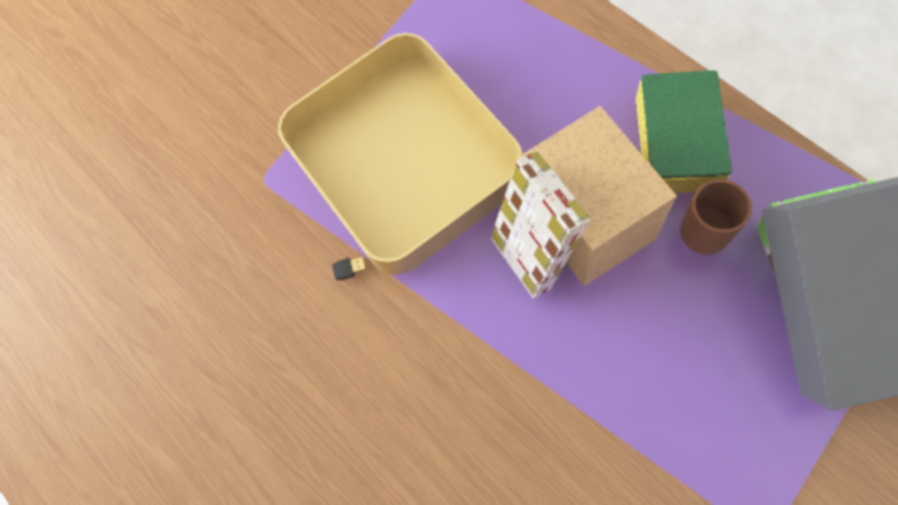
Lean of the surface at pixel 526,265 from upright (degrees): 15°
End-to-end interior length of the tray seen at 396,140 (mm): 199 mm
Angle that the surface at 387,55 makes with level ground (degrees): 90°
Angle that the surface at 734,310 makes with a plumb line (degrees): 90°
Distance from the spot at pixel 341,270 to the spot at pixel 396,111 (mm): 181 mm
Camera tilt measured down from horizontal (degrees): 70°
